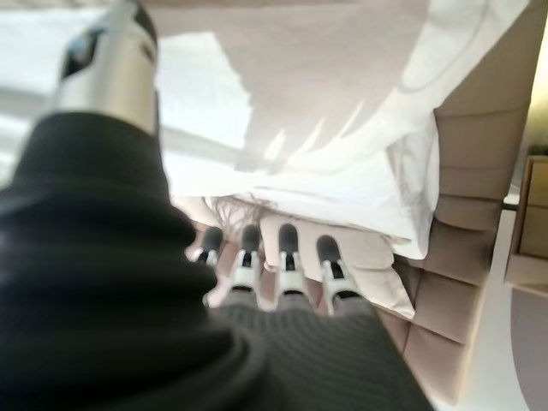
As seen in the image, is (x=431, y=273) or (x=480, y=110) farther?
(x=431, y=273)

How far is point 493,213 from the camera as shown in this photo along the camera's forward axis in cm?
80.7

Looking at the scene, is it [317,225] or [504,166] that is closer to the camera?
[504,166]

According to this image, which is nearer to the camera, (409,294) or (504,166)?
(504,166)

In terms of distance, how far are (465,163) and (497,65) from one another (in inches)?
11.33

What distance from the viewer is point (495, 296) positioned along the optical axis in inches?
35.22

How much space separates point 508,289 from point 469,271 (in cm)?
15.5

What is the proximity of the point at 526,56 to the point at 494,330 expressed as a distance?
909mm

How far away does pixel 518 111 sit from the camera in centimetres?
51.7

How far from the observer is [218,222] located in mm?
1316

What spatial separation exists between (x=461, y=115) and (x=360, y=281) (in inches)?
25.58

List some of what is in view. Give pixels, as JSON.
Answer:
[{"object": "folded bedding", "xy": [324, 171]}]

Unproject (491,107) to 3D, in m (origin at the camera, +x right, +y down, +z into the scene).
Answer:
(0.458, -0.152, 0.526)

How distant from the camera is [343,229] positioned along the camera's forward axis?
3.091 feet

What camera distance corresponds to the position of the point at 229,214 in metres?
1.254

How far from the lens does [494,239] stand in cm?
89.4

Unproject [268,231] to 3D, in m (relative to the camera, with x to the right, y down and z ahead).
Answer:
(0.060, 0.198, 1.161)

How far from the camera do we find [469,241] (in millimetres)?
925
